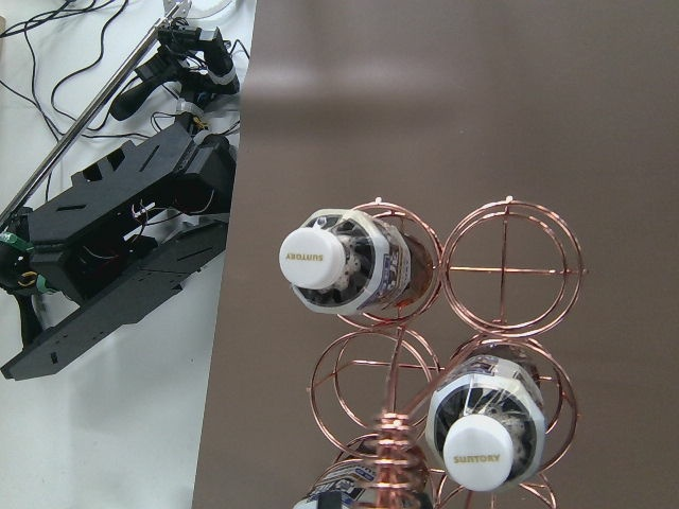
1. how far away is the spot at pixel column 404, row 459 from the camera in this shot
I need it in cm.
31.4 cm, roughly.
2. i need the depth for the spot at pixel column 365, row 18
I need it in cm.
Maybe 62.3 cm.
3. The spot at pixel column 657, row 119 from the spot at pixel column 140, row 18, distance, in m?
Roughly 0.790 m.
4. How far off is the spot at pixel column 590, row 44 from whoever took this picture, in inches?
I'd estimate 21.7 in.
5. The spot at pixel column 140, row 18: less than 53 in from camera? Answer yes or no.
yes
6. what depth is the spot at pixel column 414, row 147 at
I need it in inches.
Approximately 23.4 in.
